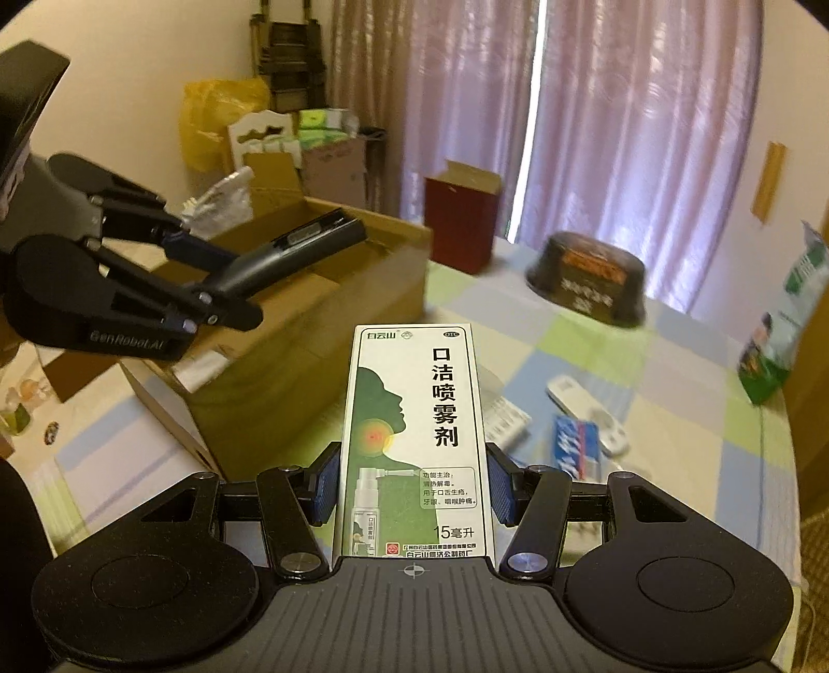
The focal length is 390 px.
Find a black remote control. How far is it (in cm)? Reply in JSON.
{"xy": [290, 254], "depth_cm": 20.6}
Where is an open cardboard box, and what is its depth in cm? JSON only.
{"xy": [311, 332], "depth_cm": 32.1}
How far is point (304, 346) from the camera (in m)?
0.322
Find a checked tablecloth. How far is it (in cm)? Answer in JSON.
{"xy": [674, 414], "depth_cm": 40.5}
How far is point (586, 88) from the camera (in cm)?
106.0
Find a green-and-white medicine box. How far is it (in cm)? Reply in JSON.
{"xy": [415, 440], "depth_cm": 12.9}
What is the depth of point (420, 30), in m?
1.191
